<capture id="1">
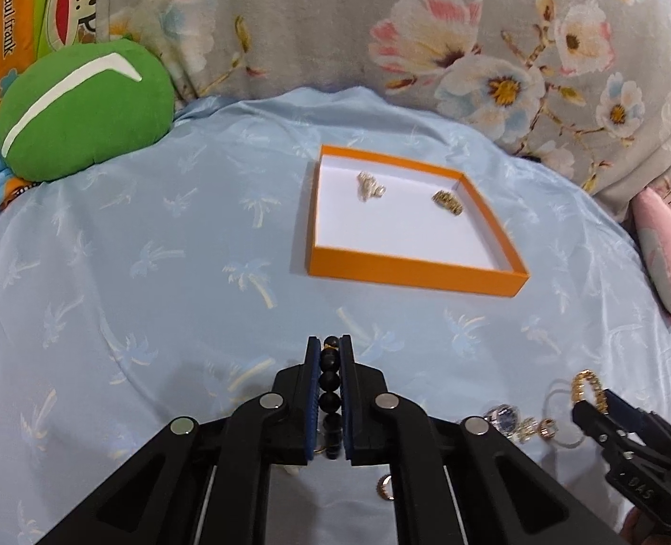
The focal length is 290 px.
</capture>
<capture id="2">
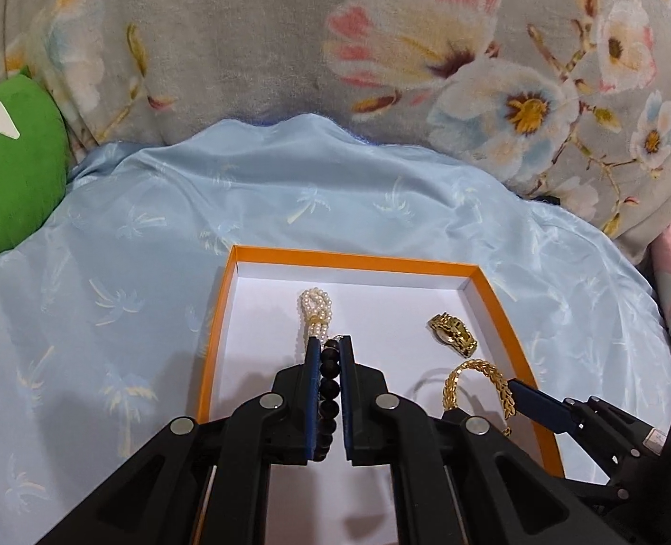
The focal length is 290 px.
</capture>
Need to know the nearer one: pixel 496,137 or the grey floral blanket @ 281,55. the grey floral blanket @ 281,55
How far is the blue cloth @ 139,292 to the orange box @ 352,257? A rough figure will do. 16cm
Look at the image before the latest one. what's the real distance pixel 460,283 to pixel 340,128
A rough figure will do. 33cm
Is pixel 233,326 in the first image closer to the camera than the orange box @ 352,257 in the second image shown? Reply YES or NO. YES
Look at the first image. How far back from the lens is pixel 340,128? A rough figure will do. 43cm
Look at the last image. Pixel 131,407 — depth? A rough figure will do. 13cm
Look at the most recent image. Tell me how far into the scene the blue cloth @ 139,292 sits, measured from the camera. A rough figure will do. 18cm
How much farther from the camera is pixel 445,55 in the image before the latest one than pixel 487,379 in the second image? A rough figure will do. 18cm
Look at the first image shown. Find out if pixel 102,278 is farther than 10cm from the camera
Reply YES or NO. YES
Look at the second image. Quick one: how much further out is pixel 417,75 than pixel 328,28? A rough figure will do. 4cm
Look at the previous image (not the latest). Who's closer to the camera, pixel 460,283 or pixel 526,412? pixel 526,412
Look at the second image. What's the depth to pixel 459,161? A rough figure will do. 31cm
